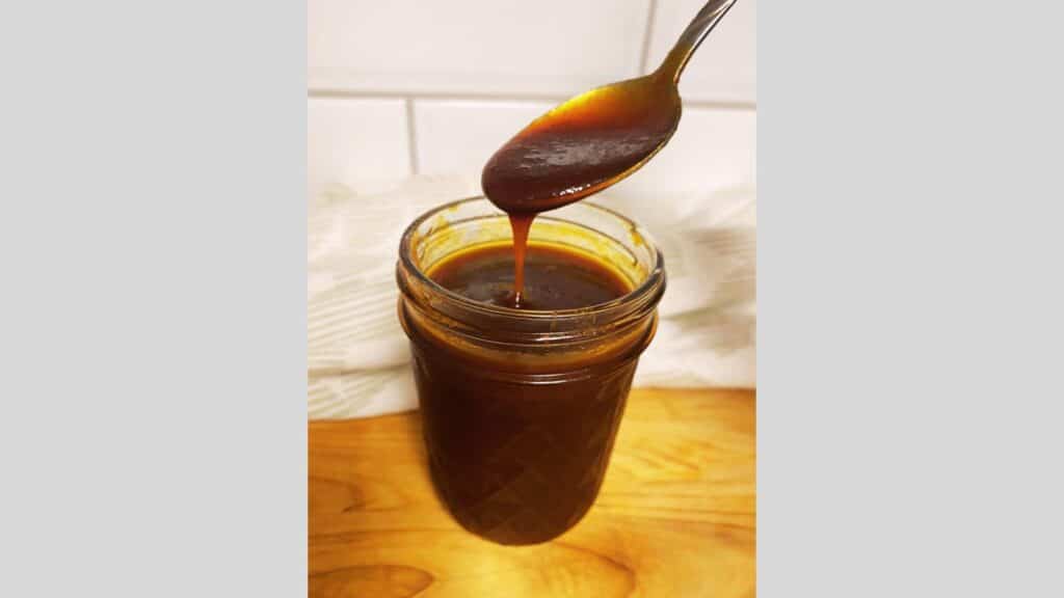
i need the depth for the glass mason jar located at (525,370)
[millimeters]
278mm
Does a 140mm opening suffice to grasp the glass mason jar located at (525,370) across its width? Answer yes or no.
yes
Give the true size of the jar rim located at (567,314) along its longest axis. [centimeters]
7.0cm
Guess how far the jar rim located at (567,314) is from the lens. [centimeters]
27.1cm
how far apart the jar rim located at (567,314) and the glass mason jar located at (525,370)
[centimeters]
2.0cm
